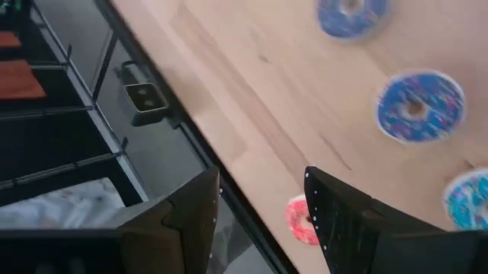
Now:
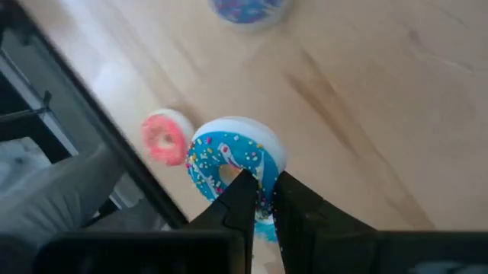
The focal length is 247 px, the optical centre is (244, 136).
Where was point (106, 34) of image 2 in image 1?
[254, 128]
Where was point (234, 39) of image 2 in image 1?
[390, 146]
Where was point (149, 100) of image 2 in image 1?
[289, 184]
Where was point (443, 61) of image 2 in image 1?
out of view
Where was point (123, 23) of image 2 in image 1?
[274, 122]
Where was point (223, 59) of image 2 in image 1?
[376, 160]
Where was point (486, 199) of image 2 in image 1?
out of view
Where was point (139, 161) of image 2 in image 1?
[267, 233]
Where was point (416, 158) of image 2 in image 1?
out of view
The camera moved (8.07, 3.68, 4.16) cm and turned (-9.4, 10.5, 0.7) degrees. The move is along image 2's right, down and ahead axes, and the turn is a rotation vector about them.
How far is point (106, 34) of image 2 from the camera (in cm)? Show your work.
Match in image 1: (254, 128)
Lens distortion: small
With the camera's turn undone = (254, 128) rotated by (9.4, -10.5, -0.7) degrees = (208, 87)
Parallax in x = 208 - 106 = 102 px
Pixels from centre = 208 - 244 = -36 px
Depth = (focal length * move right - pixels from centre * move ahead) / parallax = (247 * 8.07 - (-36) * 4.16) / 102 = (1993.29 - (-149.76)) / 102 = 2143.05 / 102 = 21.0 cm
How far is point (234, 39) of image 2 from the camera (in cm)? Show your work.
Match in image 1: (390, 146)
Lens distortion: small
With the camera's turn undone = (390, 146) rotated by (9.4, -10.5, -0.7) degrees = (335, 105)
Parallax in x = 335 - 234 = 101 px
Pixels from centre = 335 - 244 = 91 px
Depth = (focal length * move right - pixels from centre * move ahead) / parallax = (247 * 8.07 - 91 * 4.16) / 101 = (1993.29 - 378.56) / 101 = 1614.73 / 101 = 16.0 cm
